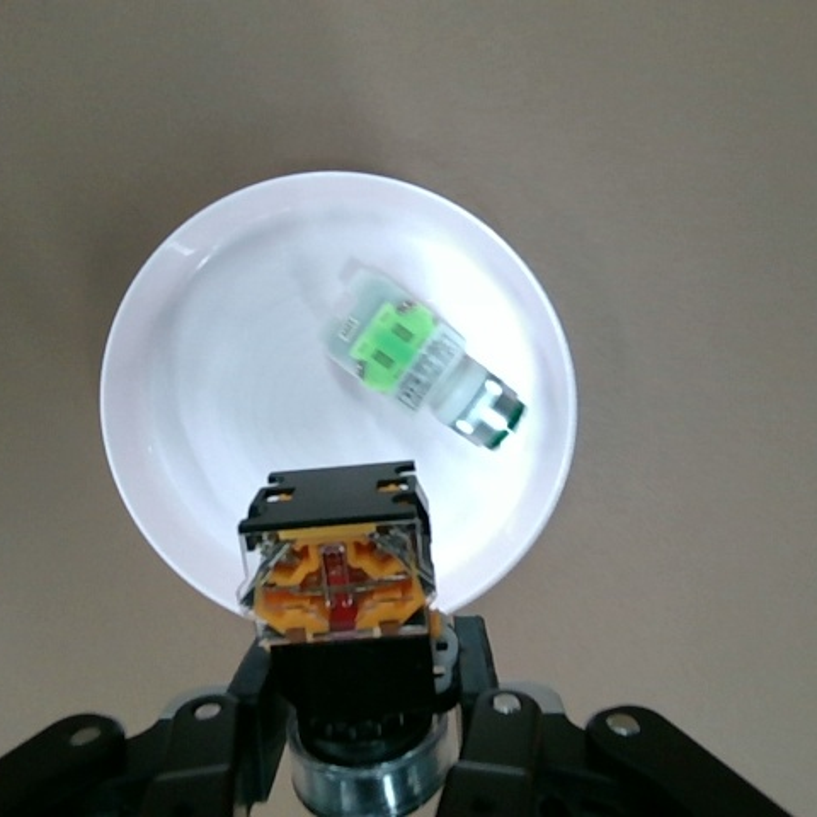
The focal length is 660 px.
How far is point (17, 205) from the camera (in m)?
0.252
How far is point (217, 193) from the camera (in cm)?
25.3
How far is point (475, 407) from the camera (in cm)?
24.5
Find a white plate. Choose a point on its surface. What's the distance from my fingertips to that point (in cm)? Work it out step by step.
Where the fingertips would meet: at (372, 651), depth ≈ 16.4 cm
White plate: at (225, 392), depth ≈ 26.6 cm
Forward = object depth - fingertip depth = 26.6 - 16.4 = 10.2 cm
Right of the fingertips ≈ -6.6 cm
Down from the fingertips ≈ -6.7 cm
Total distance = sqrt(forward^2 + right^2 + down^2) = sqrt(10.2^2 + (-6.6)^2 + (-6.7)^2) = 13.9 cm
